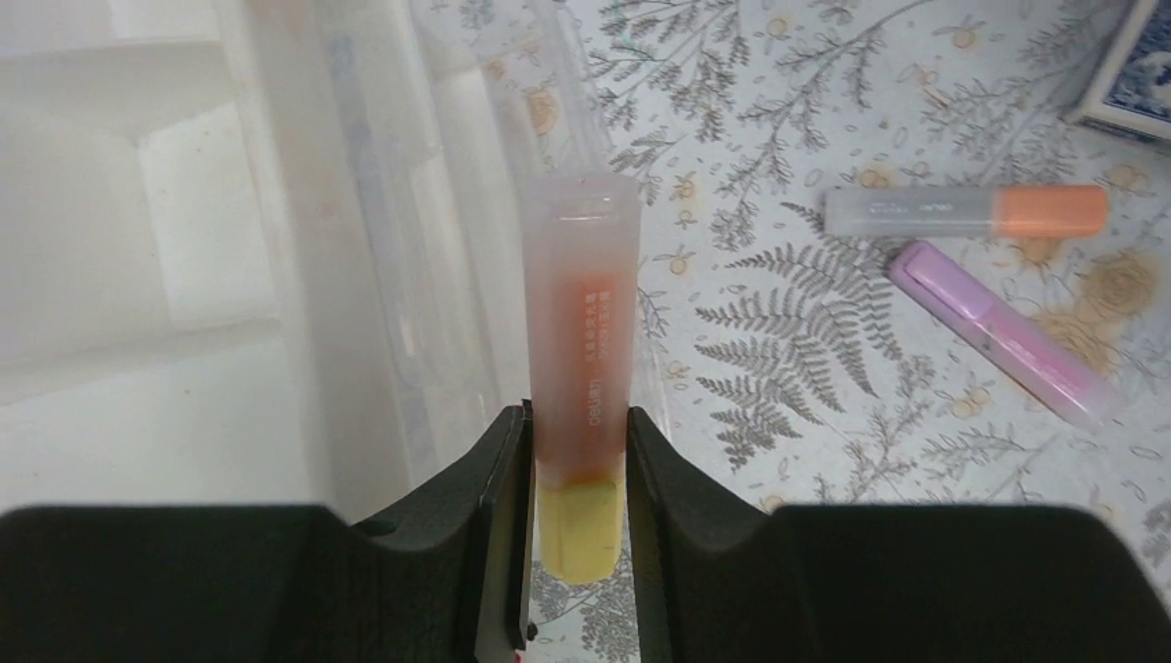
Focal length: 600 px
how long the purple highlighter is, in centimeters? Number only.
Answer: 12.2
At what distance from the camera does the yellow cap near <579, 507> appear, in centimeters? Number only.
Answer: 15.7
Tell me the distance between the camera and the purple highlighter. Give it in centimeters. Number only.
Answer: 28.2
